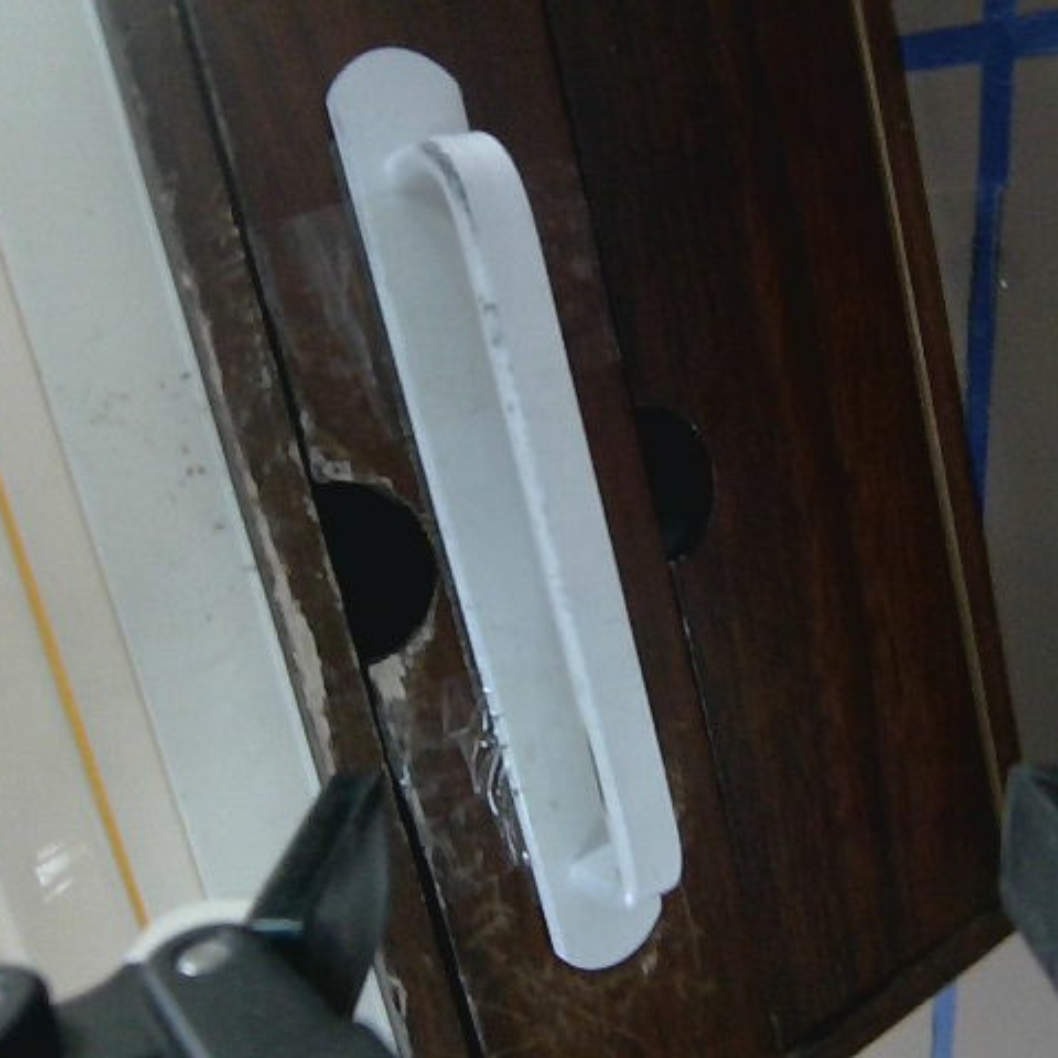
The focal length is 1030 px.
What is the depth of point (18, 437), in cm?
18.5
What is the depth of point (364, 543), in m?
0.214
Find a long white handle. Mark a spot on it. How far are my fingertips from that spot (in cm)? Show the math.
Where the fingertips would meet: at (693, 775), depth ~ 15.9 cm
Long white handle: at (437, 188), depth ~ 19.8 cm
Ahead = object depth - fingertip depth = 19.8 - 15.9 = 3.9 cm
Right of the fingertips ~ -4.6 cm
Down from the fingertips ~ -10.3 cm
Total distance = sqrt(ahead**2 + right**2 + down**2) = sqrt(3.9**2 + (-4.6)**2 + (-10.3)**2) = 11.9 cm
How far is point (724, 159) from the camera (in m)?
0.259
